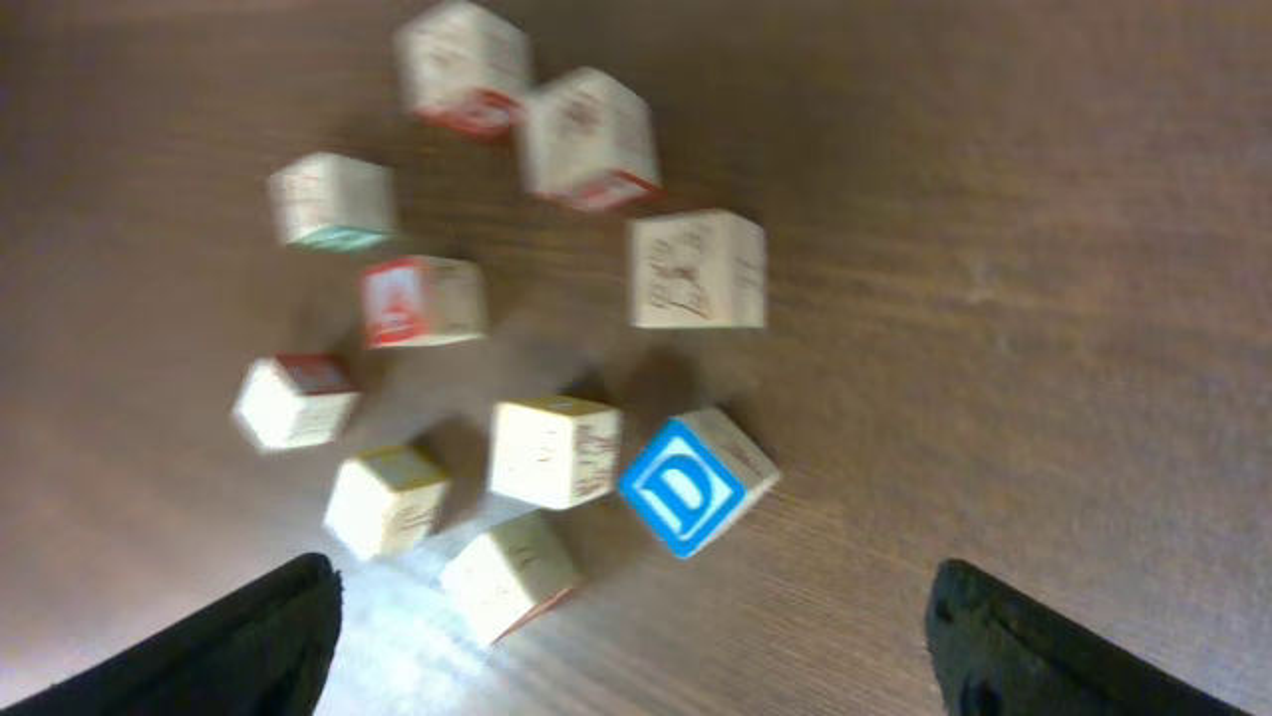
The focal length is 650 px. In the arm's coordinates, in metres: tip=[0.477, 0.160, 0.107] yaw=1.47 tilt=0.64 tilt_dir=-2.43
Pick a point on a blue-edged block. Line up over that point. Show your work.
Blue-edged block: pixel (686, 494)
Spot straight below the gripper: (814, 470)
Offset right in the picture: about -0.029 m
Offset up in the picture: about -0.005 m
Picture right, in the arm's axes = (cos(yaw), sin(yaw)) = (cos(1.47), sin(1.47)) = (0.101, 0.995)
Picture up, in the arm's axes = (-sin(yaw), cos(yaw)) = (-0.995, 0.101)
Move = offset right * picture right + offset up * picture up = -0.029 * (0.101, 0.995) + (-0.005) * (-0.995, 0.101) = (0.002, -0.029) m
Goal = tip + move = (0.477, 0.160) + (0.002, -0.029) = (0.479, 0.131) m
Distance to move = sqrt(0.002^2 + (-0.029)^2) = 0.029 m
Lined up before the move (within 0.02 m)? 0.029 >= 0.02, so no
